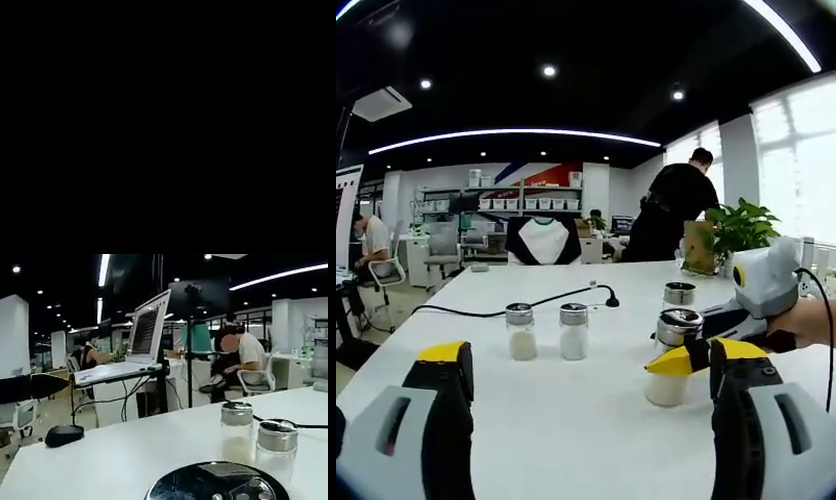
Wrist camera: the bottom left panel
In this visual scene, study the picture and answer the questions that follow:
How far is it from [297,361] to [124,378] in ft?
9.914

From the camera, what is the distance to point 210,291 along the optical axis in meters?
1.854

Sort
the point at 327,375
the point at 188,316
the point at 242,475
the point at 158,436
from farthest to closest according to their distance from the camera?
the point at 327,375 > the point at 188,316 > the point at 158,436 > the point at 242,475

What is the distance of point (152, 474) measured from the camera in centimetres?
28.3

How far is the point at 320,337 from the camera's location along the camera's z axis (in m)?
4.319

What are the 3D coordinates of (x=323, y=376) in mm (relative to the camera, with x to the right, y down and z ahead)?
(2188, -112, 2442)

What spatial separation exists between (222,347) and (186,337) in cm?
56.4

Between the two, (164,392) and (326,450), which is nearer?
(326,450)

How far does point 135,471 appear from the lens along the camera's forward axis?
0.972ft

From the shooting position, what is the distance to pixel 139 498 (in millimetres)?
233

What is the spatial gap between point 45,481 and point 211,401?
210.0cm

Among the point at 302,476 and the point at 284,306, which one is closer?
the point at 302,476

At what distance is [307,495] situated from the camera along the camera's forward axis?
0.598 ft

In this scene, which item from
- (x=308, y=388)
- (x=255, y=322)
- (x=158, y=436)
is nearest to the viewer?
(x=158, y=436)

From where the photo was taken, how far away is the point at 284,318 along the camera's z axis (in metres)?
5.176

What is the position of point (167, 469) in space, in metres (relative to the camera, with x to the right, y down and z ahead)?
(0.002, 0.132, 0.292)

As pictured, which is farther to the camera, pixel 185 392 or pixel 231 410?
pixel 185 392

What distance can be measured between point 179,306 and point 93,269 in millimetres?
2717

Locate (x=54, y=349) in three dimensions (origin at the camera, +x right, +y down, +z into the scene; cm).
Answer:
(-295.2, -85.3, 528.1)

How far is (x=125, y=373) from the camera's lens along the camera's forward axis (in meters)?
0.614

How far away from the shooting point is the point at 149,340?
0.718 meters

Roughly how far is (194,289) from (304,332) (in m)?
4.586

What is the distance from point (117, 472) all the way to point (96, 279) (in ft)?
15.012
